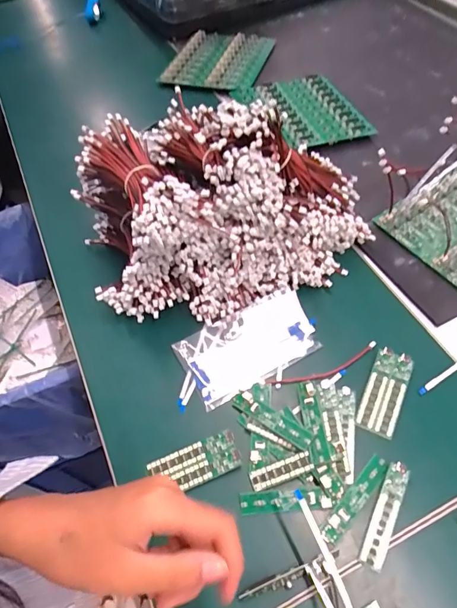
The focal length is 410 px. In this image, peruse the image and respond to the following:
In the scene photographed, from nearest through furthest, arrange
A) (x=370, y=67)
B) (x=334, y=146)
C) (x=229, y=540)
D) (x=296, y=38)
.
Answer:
(x=229, y=540)
(x=334, y=146)
(x=370, y=67)
(x=296, y=38)

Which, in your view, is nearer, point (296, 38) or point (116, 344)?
point (116, 344)

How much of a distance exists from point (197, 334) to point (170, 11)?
63.2 cm

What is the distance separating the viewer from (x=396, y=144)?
586mm

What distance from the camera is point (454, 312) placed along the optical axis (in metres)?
0.440

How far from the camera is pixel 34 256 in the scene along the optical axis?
31.61 inches

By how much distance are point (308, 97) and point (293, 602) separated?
2.144 ft

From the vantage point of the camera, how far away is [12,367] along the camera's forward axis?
755 millimetres

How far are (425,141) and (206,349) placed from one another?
44.5cm

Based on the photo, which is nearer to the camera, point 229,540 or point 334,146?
point 229,540

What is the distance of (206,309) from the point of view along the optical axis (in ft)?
1.433

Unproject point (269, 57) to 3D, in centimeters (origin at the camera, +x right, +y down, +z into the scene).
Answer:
(7.4, -44.6, 73.7)

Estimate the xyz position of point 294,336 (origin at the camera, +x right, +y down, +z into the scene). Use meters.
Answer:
(0.069, 0.035, 0.430)

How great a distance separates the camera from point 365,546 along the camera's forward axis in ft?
1.074

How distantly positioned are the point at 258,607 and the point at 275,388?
0.177 metres

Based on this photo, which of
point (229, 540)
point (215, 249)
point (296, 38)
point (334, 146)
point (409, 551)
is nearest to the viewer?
point (229, 540)

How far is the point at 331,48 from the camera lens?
73.8cm

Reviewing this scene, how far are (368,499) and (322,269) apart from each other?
23.5 cm

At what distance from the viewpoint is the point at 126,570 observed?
0.220 meters

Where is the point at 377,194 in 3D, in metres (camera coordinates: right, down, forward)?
(0.193, -0.142, 0.529)

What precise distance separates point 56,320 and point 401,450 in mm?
684

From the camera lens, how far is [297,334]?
17.03 inches

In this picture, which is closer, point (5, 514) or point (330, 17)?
point (5, 514)
